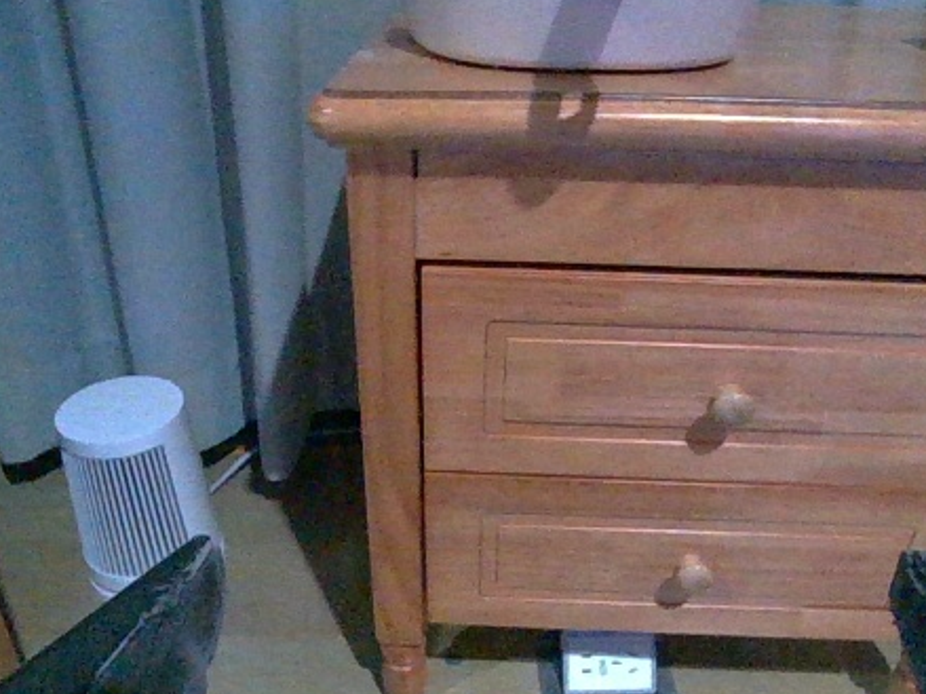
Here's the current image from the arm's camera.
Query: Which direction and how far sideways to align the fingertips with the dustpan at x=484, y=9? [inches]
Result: left by 0.3 inches
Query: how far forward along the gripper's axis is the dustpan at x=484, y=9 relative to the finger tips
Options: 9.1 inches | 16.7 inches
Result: 16.7 inches
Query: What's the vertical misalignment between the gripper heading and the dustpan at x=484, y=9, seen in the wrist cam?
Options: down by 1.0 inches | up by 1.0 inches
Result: up by 1.0 inches
